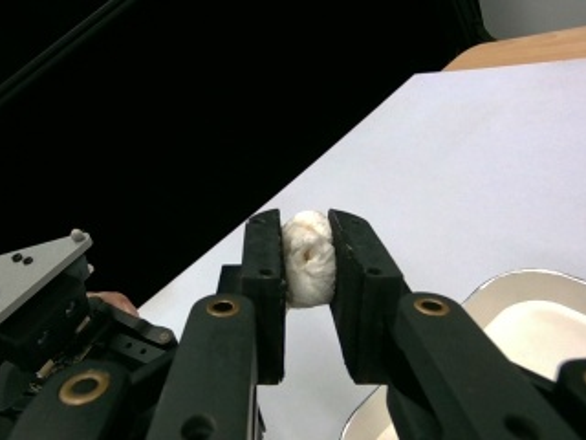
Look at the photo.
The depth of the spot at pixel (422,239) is 12.2 in.
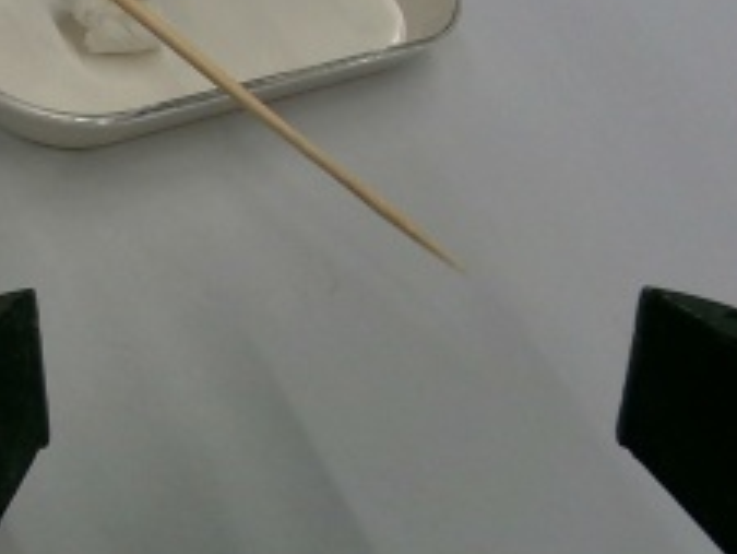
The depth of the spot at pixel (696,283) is 9.3 in.
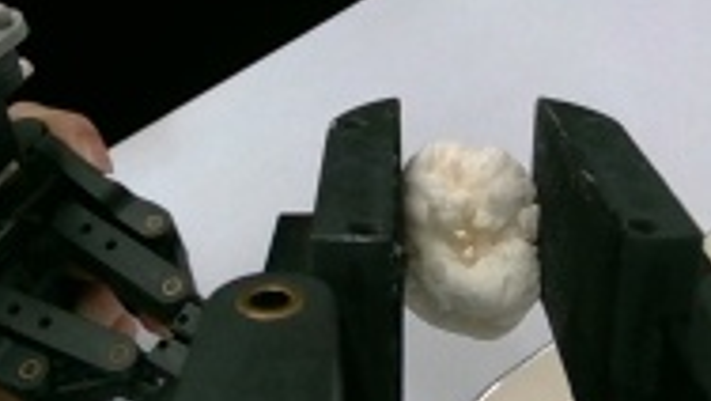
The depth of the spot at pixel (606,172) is 3.4 in.
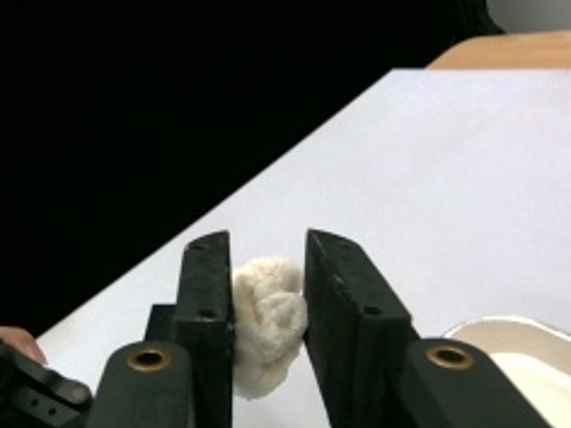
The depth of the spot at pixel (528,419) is 2.5 in.
